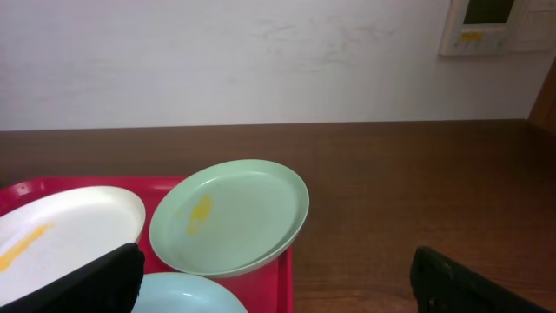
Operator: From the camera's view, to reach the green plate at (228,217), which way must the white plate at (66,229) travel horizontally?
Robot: right
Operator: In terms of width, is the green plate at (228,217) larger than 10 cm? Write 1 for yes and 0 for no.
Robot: 1
